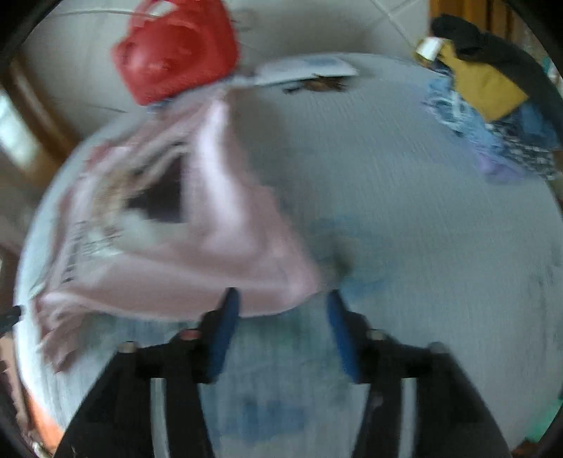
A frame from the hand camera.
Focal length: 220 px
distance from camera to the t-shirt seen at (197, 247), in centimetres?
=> I'd say 19.6cm.
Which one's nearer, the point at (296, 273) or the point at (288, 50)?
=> Looks like the point at (296, 273).
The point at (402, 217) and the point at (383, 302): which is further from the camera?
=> The point at (402, 217) is deeper.
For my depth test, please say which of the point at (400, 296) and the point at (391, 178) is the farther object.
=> The farther one is the point at (391, 178).
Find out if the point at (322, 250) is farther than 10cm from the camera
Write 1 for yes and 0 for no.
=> 1
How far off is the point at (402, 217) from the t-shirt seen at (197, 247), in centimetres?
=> 19.8cm
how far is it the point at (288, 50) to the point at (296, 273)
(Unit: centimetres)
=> 73.4cm
